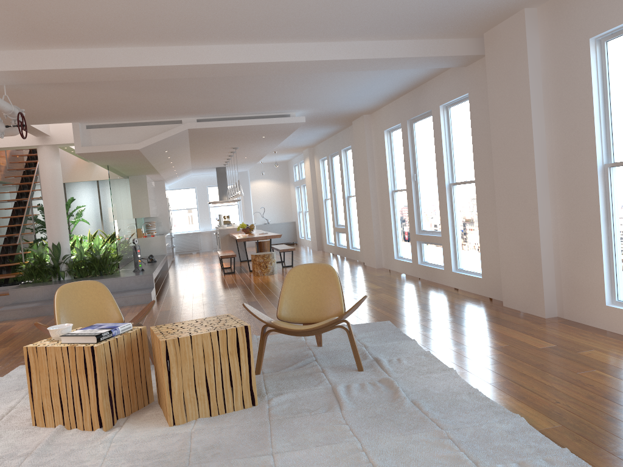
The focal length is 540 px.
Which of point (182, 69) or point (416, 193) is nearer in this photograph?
point (182, 69)

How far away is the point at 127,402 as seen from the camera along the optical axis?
3384 millimetres

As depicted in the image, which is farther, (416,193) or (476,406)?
(416,193)

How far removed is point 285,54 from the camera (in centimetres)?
520

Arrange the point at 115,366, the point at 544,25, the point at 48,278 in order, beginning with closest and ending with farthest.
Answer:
the point at 115,366 < the point at 544,25 < the point at 48,278

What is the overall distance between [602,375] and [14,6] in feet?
15.2

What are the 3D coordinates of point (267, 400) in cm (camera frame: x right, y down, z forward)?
(-28, 107, 344)

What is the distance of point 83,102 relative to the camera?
256 inches

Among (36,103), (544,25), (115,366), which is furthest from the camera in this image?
(36,103)

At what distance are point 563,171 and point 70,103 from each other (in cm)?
551

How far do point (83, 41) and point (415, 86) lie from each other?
4.37m

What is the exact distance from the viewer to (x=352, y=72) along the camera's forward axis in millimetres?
6207

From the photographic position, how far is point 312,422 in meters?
3.05

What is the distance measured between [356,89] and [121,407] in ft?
17.0

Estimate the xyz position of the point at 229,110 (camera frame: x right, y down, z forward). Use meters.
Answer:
(-1.20, -1.80, 7.86)

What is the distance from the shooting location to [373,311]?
596cm

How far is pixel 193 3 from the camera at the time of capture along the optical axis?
401 centimetres

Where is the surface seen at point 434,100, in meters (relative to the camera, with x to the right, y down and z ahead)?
(1.59, -1.72, 6.98)

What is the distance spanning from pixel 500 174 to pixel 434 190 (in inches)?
79.2

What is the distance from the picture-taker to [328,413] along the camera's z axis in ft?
10.2

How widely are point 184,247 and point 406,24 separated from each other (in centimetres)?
1393

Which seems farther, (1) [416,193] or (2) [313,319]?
(1) [416,193]

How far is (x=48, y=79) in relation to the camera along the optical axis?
201 inches
